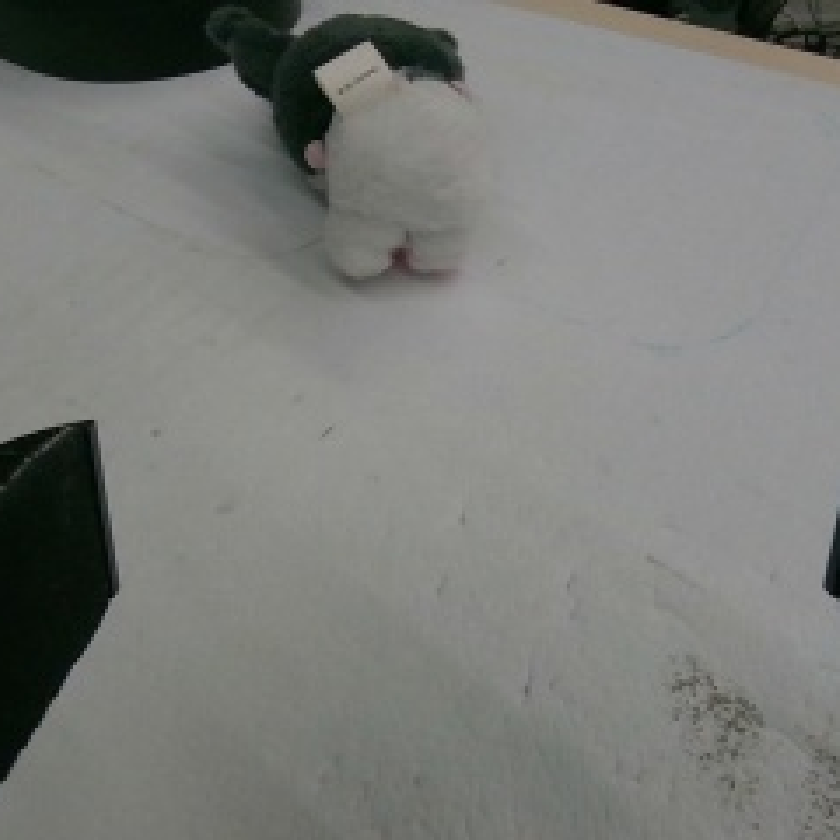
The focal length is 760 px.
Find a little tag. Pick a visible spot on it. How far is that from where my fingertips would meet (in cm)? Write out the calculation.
Where the fingertips would meet: pixel (447, 463), depth: about 11.2 cm
Little tag: pixel (355, 78), depth: about 20.2 cm
Forward = object depth - fingertip depth = 20.2 - 11.2 = 9.0 cm
Right of the fingertips: about -1.7 cm
Down from the fingertips: about -9.7 cm
Straight-line distance = sqrt(forward^2 + right^2 + down^2) = sqrt(9.0^2 + (-1.7)^2 + (-9.7)^2) = 13.3 cm
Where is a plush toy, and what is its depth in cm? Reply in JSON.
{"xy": [390, 152], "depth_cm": 20.2}
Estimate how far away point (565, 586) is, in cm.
16.7
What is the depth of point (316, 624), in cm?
16.1
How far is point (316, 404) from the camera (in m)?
0.203
